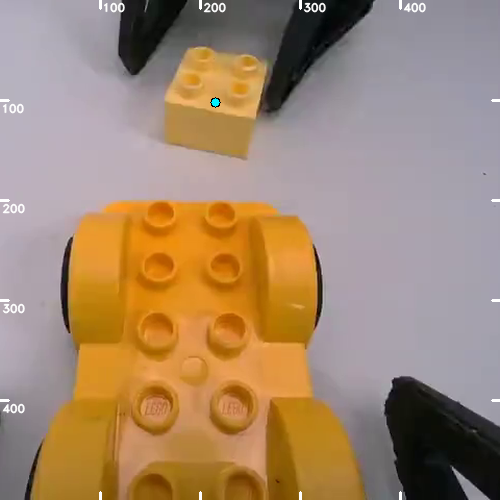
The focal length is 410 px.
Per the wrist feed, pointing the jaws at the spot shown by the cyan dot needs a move up.
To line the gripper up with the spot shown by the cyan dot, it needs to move 8 millimetres to the right.
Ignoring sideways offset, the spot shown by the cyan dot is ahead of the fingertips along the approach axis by 81 millimetres.
